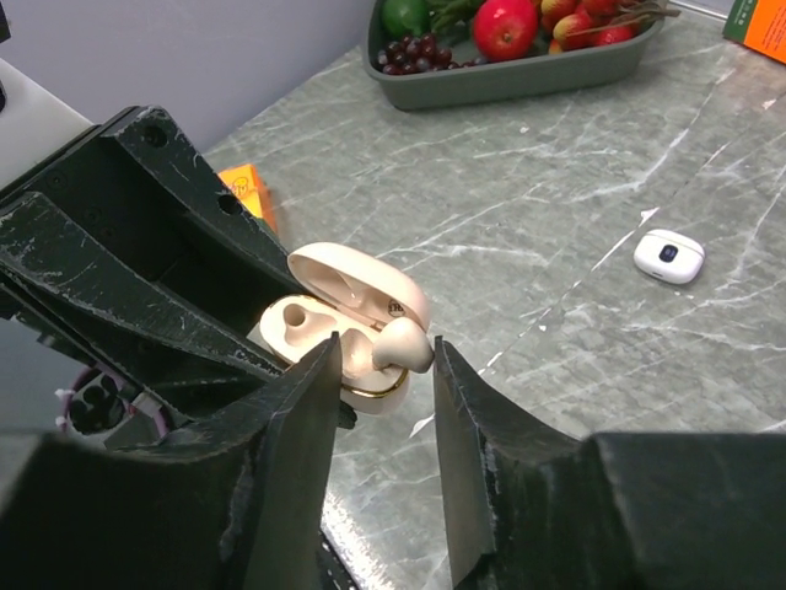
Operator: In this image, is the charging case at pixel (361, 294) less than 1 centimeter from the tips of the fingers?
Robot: no
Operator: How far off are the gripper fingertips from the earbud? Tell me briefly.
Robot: My estimate: 0.9 centimeters.
